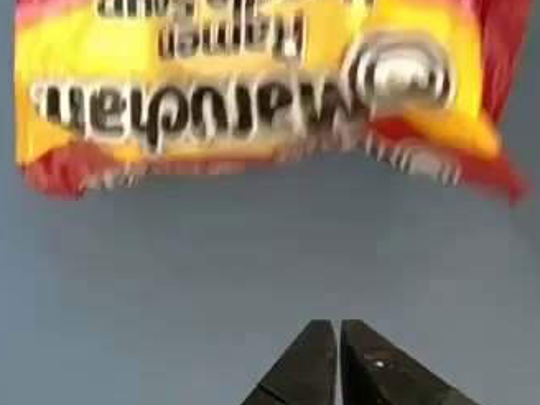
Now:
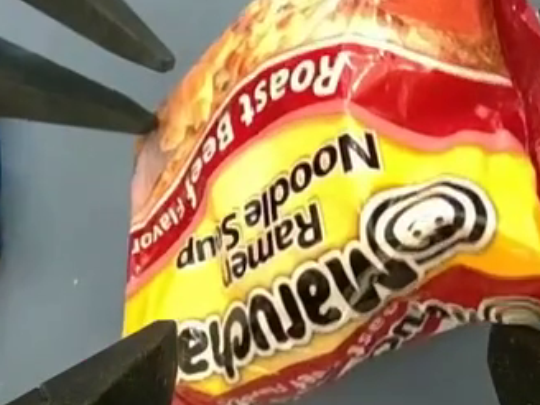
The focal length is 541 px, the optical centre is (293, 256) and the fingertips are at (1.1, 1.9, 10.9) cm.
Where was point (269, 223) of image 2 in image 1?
[239, 15]
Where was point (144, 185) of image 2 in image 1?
out of view
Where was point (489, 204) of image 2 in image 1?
[452, 74]
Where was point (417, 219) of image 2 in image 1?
[396, 70]
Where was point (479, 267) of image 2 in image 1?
[418, 119]
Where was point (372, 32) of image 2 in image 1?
out of view
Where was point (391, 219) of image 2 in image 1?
[373, 61]
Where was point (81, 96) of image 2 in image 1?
out of view
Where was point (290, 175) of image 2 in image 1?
out of view
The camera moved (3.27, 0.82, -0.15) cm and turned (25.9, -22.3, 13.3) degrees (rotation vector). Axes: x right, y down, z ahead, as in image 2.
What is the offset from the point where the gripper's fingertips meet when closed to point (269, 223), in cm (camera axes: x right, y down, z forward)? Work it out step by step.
Match in image 1: (239, 15)
Lens distortion: small
Without the rotation = (239, 15) rotated by (-25.9, 22.3, -13.3) degrees = (428, 265)
Disparity in x = 428 − 269 = 159 px
Pixels from centre = 428 − 293 = 135 px
Depth = (focal length × move right − pixels from centre × move ahead) ÷ disparity = (541 × 3.27 − 135 × (-0.15)) ÷ 159 = (1769.07 − (-20.25)) ÷ 159 = 1789.32 ÷ 159 = 11.3 cm
Right of the camera = (x − centre x) × depth ÷ focal length = (269 − 293) × 11.3 ÷ 541 = -0.5 cm
Down from the camera = (y − centre y) × depth ÷ focal length = (223 − 256) × 11.3 ÷ 541 = -0.7 cm
From the fingertips = (right, down, depth) − fingertips = (-0.5, -0.7, 11.3) − (1.1, 1.9, 10.9) = (-1.6, -2.6, 0.4) cm
Between the fingers? no
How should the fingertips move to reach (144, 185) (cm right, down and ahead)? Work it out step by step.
Match in image 1: out of view, so can't triangulate
Depth ≈ 16.0 cm
Right of the camera = (x − centre x) × depth ÷ focal length = (144 − 293) × 16.0 ÷ 541 = -4.4 cm
Down from the camera = (y − centre y) × depth ÷ focal length = (185 − 256) × 16.0 ÷ 541 = -2.1 cm
From the fingertips = (right, down, depth) − fingertips = (-4.4, -2.1, 16.0) − (1.1, 1.9, 10.9) = (-5.5, -4.0, 5.1) cm
Between the fingers? no
